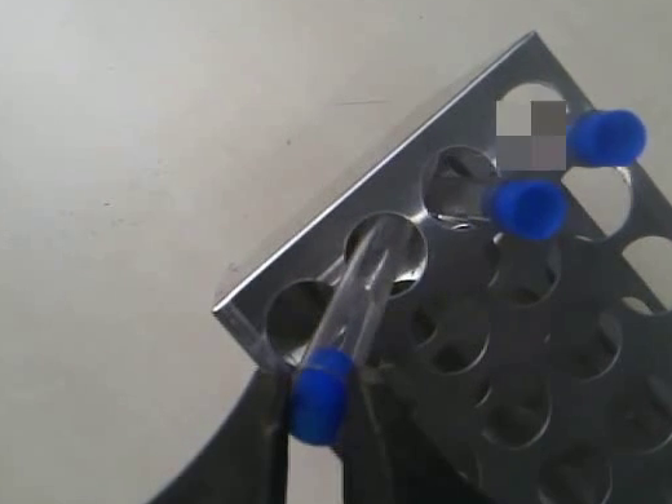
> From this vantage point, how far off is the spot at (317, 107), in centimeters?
It's roughly 29.0 cm from the lens.
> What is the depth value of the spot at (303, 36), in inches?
The spot at (303, 36) sits about 11.5 in away.
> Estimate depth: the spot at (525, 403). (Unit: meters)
The depth is 0.172 m.
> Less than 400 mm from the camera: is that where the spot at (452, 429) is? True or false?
true
